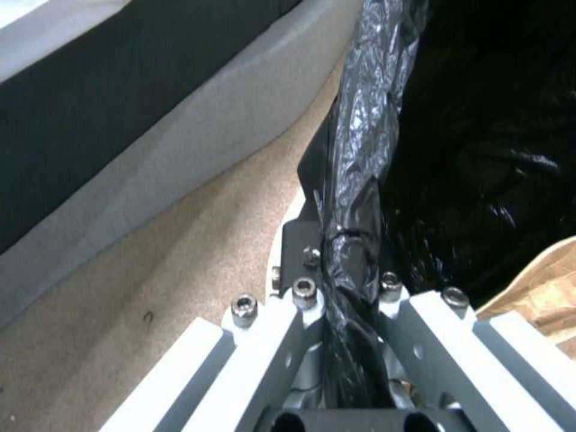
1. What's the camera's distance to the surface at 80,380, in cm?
41.6 centimetres
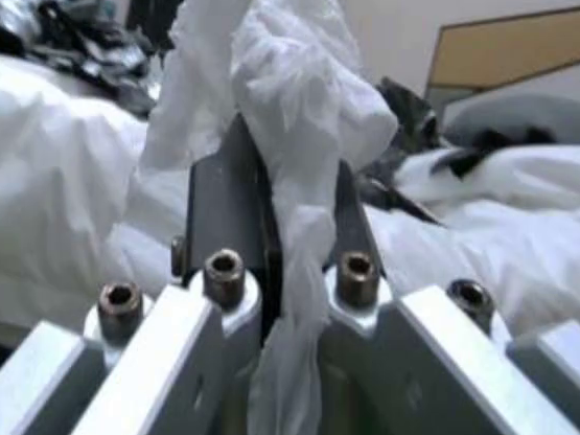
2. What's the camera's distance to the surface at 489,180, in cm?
98.9 centimetres
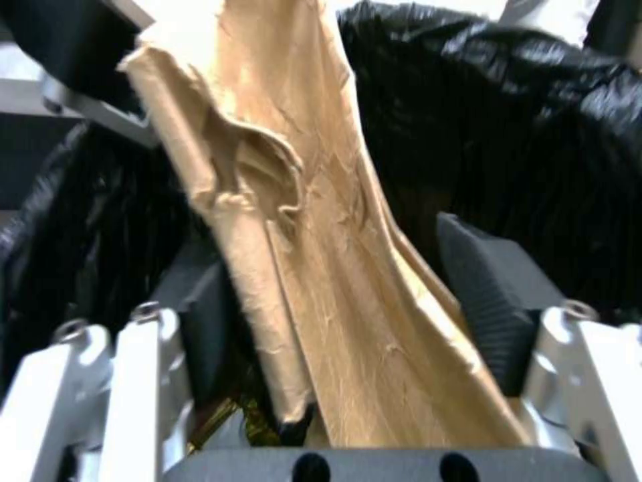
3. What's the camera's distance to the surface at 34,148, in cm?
48.5 centimetres
